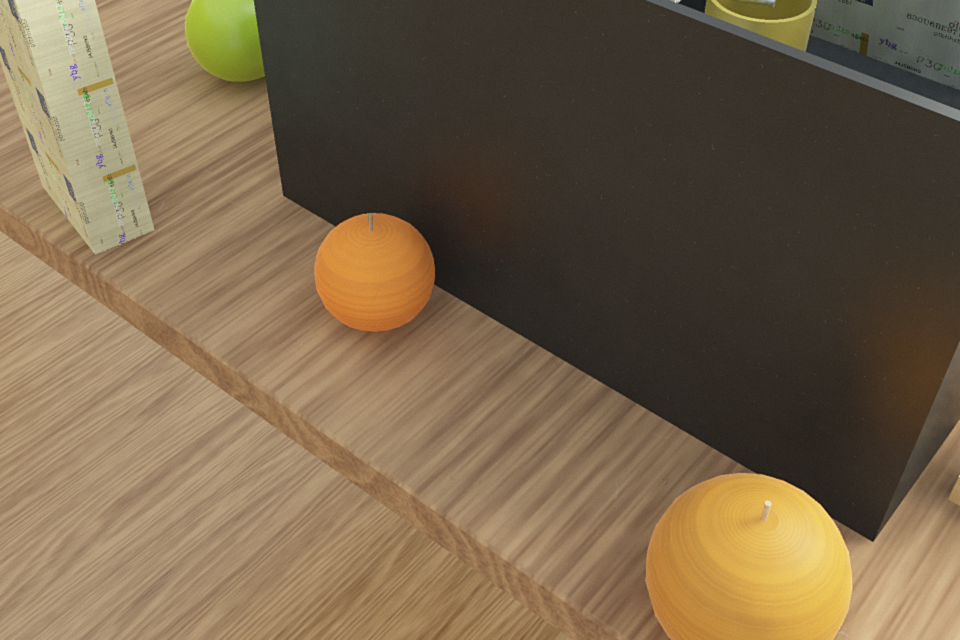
distance between pixel 443,212 and pixel 705,254 (meters): 0.164
distance between pixel 475,394 and pixel 528,425 (meters): 0.034
distance between pixel 531,200 and pixel 384,329 (meters): 0.112
viewer distance to pixel 649,398 (meters): 0.569
depth to pixel 384,329 (meters): 0.598
larger camera distance pixel 705,254 or pixel 443,212: pixel 443,212
camera depth of pixel 475,394 (meters): 0.583
pixel 528,425 z distance from camera (meters): 0.568
